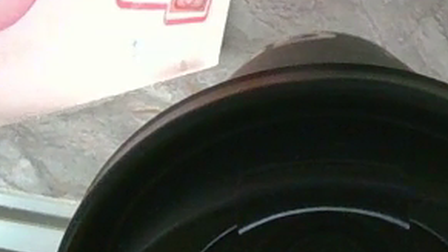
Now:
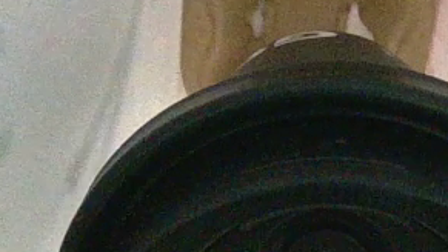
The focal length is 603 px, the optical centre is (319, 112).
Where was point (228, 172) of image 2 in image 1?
on the gripper
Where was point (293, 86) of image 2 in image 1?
moved
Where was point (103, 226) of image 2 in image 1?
on the gripper
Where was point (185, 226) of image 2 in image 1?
on the gripper
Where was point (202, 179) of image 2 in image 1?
on the gripper
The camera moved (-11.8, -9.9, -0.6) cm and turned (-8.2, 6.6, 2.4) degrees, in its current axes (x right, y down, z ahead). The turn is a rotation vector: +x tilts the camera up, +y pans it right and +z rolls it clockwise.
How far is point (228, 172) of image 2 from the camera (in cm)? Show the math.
In image 1: it moves with the camera, so can't triangulate
Depth by eye ≈ 7.7 cm
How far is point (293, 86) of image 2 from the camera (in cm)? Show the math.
In image 1: it moved, so can't triangulate
Depth by eye ≈ 8.1 cm
